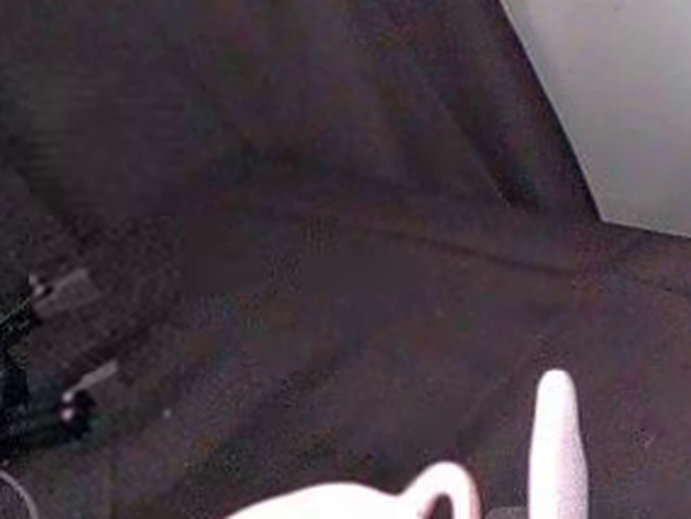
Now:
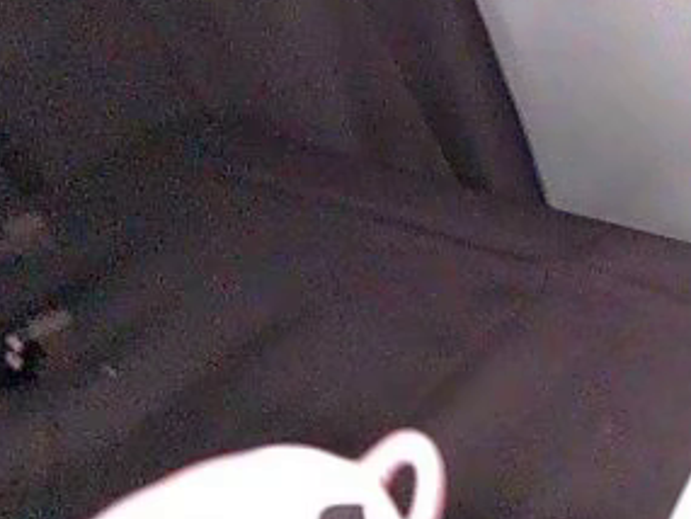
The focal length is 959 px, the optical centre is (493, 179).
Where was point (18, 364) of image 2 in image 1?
[70, 417]
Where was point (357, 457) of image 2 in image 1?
[397, 491]
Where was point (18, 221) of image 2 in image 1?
[64, 276]
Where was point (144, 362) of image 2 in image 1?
[197, 403]
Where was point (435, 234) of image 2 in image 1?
[472, 254]
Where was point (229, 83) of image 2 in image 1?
[270, 118]
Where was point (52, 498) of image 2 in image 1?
out of view
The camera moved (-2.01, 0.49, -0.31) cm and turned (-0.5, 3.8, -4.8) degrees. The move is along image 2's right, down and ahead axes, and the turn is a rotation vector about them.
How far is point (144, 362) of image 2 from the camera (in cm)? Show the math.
Match in image 1: (197, 403)
Lens distortion: small
Corrected for the turn = (197, 403) rotated by (0.5, -3.8, 4.8) degrees = (109, 371)
Parallax in x = 109 - 144 = -35 px
Pixels from centre = 109 - 493 = -384 px
Depth = (focal length * move right - pixels from centre * move ahead) / parallax = (959 * (-2.01) - (-384) * (-0.31)) / (-35) = (-1927.59 - 119.04) / (-35) = -2046.63 / (-35) = 58.5 cm
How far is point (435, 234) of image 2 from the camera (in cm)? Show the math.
Match in image 1: (472, 254)
Lens distortion: small
Corrected for the turn = (472, 254) rotated by (0.5, -3.8, 4.8) degrees = (402, 241)
Parallax in x = 402 - 435 = -33 px
Pixels from centre = 402 - 493 = -91 px
Depth = (focal length * move right - pixels from centre * move ahead) / parallax = (959 * (-2.01) - (-91) * (-0.31)) / (-33) = (-1927.59 - 28.21) / (-33) = -1955.8 / (-33) = 59.3 cm
